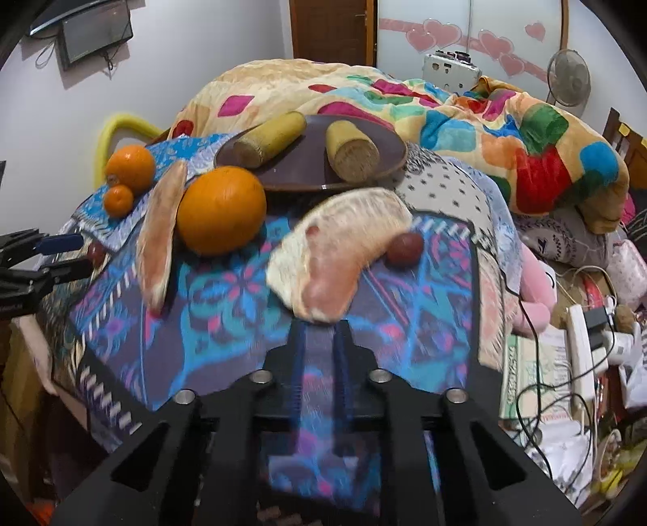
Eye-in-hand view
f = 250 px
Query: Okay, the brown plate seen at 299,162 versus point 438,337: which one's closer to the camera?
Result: point 438,337
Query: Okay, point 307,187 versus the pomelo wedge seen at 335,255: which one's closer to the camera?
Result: pomelo wedge seen at 335,255
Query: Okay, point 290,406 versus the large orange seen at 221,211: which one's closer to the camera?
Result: point 290,406
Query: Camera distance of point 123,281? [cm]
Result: 14.9
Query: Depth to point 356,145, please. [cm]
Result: 15.4
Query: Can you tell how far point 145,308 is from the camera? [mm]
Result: 134
